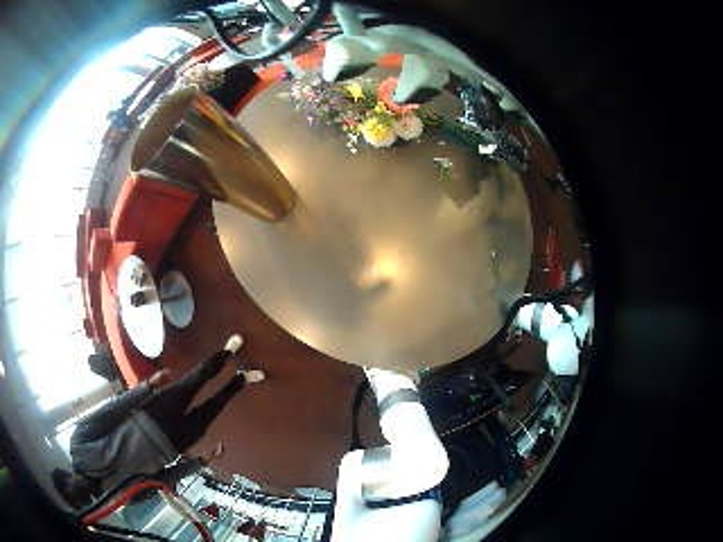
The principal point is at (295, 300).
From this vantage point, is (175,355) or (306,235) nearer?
(306,235)

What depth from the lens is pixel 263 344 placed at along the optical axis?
1394 mm

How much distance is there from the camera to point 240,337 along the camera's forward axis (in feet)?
4.708

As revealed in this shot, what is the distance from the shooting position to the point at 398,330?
0.311 m

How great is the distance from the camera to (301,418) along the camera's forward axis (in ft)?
4.709

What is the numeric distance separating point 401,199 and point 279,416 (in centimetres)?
188.4

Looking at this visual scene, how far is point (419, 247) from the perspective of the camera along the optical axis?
0.269m

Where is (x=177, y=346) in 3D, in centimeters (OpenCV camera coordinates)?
(-142.2, 56.1, 178.2)

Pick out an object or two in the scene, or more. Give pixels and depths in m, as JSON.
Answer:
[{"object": "vase", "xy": [222, 154], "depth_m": 0.128}]

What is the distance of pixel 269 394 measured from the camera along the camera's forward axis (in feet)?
4.839

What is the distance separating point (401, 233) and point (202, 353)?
1953 millimetres

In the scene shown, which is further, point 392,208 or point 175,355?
point 175,355

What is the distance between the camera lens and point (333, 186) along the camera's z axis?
0.965ft

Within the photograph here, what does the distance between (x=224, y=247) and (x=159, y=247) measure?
148.2cm

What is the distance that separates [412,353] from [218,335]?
1.581m

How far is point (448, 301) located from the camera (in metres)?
0.267

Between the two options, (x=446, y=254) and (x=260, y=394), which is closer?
(x=446, y=254)

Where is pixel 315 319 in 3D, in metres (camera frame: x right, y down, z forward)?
(0.046, 0.040, 0.359)
